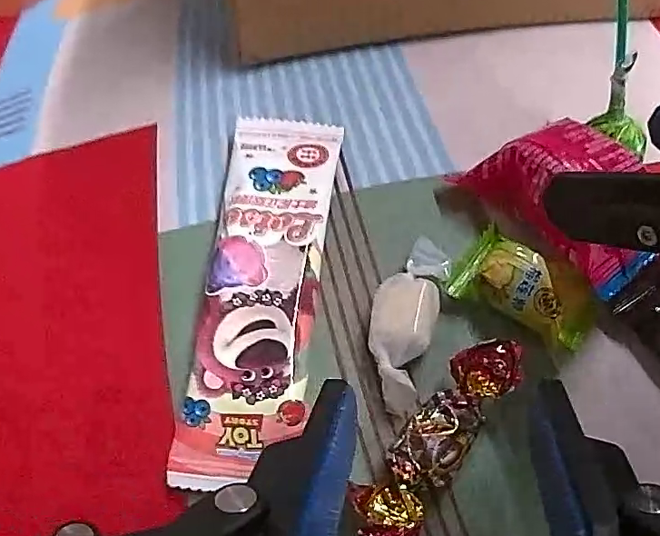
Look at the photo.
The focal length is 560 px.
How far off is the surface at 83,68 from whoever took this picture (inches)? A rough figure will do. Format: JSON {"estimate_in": 10}
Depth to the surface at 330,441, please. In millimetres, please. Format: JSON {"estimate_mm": 101}
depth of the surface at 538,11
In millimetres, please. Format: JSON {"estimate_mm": 228}
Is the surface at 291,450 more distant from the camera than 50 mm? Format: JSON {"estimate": true}
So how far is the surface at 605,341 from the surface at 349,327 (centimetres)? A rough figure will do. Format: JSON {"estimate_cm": 8}
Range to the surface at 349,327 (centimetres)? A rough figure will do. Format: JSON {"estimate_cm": 17}
